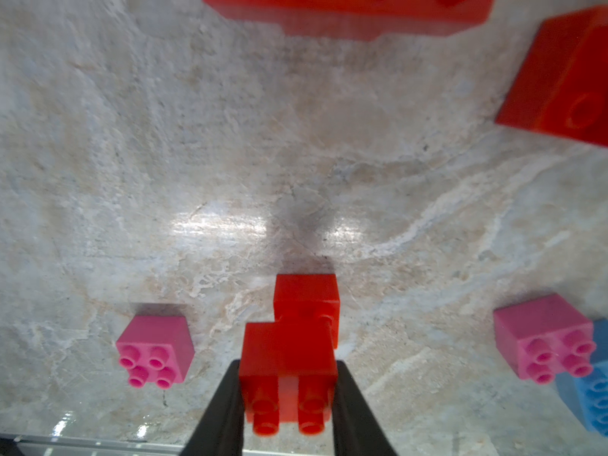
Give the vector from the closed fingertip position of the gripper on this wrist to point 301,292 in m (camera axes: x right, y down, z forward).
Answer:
(0.002, -0.022, 0.029)

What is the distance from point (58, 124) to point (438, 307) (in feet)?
0.657

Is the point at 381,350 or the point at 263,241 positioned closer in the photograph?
the point at 263,241

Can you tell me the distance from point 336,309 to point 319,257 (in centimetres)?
2.5

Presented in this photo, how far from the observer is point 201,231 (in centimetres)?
12.5

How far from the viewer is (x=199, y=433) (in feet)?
0.205

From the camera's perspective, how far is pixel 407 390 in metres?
0.178

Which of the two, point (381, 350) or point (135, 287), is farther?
point (381, 350)

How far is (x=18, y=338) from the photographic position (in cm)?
15.9

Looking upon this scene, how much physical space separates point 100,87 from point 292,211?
0.293ft

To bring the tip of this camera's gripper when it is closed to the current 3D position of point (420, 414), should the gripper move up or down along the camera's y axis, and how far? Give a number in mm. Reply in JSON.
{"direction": "down", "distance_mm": 75}

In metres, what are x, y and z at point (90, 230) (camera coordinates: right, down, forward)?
(-0.108, 0.001, 0.125)

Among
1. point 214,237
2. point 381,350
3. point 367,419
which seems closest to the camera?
point 367,419

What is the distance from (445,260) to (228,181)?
0.368 ft

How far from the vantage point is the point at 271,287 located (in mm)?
140

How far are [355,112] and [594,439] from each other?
29.0 cm

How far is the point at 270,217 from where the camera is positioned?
4.79 inches

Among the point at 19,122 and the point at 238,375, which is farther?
the point at 19,122

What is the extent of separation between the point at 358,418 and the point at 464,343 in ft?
0.405

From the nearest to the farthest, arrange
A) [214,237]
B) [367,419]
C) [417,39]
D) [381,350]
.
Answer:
[367,419]
[417,39]
[214,237]
[381,350]

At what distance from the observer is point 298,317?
0.122m

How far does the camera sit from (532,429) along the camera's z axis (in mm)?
195

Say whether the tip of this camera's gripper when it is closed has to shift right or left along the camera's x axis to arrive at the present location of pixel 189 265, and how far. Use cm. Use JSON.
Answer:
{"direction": "left", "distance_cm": 5.8}

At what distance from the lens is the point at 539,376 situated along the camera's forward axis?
13.2 centimetres

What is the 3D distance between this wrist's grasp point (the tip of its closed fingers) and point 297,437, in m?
0.153

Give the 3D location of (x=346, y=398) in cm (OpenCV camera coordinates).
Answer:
(1.2, 4.5, 7.4)

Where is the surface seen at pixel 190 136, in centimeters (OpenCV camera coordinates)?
(-4.8, -3.6, 10.5)
